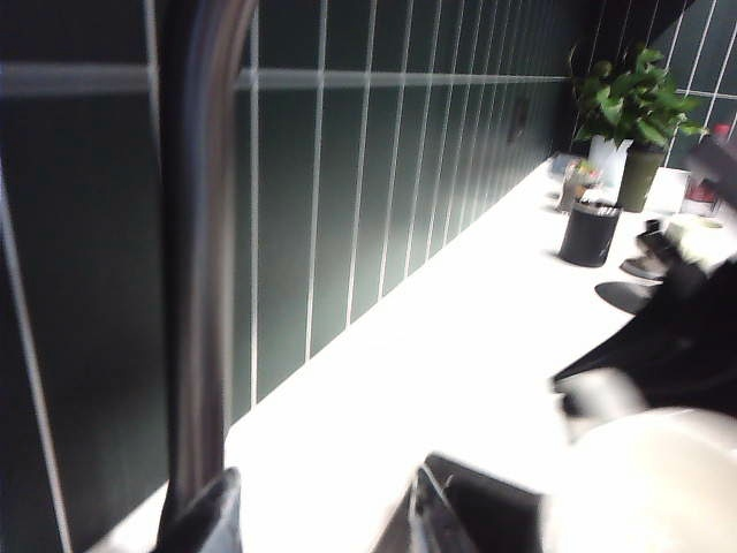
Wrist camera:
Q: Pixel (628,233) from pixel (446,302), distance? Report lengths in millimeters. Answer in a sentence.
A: The segment joining pixel (628,233) and pixel (446,302) has a length of 640 millimeters.
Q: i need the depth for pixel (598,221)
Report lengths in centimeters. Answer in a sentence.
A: Pixel (598,221) is at a depth of 90.1 centimeters.
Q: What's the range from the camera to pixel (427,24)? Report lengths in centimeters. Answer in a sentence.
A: The z-distance from the camera to pixel (427,24) is 52.2 centimeters.
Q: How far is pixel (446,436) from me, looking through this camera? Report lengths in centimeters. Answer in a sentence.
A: The distance from the camera to pixel (446,436) is 49.2 centimeters.
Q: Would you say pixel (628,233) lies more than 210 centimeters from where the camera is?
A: no
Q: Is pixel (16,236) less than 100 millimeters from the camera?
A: no
